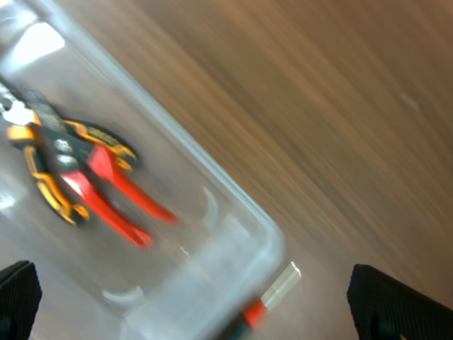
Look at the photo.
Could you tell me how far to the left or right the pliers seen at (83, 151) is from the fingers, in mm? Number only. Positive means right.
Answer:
-98
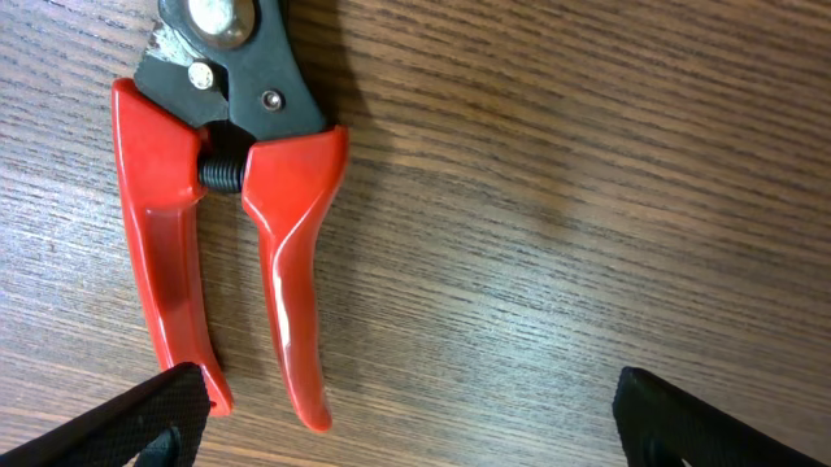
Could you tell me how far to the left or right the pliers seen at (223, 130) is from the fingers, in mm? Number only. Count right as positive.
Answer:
-43
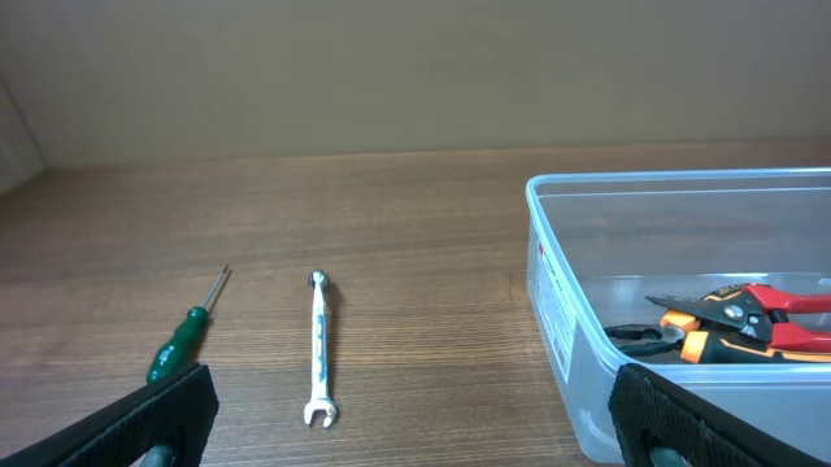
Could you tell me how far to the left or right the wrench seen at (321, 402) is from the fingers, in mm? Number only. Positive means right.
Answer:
-61
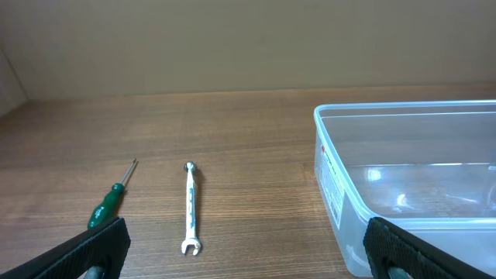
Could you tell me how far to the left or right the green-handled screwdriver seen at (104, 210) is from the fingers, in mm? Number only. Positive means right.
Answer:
-172
